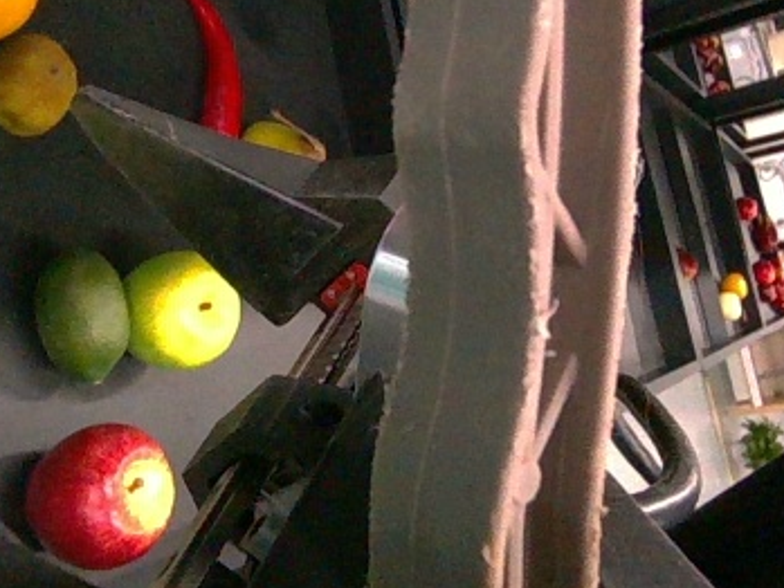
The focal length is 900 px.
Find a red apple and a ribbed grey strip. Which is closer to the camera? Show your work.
Red apple: pixel (104, 492), depth: about 48.7 cm
Ribbed grey strip: pixel (488, 232), depth: about 6.4 cm
Comparison: 6.4 < 48.7
Answer: ribbed grey strip
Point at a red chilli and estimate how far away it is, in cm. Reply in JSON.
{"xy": [219, 61], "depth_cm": 74.9}
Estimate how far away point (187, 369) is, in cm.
63.6
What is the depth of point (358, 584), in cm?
6.6
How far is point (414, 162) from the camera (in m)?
0.067
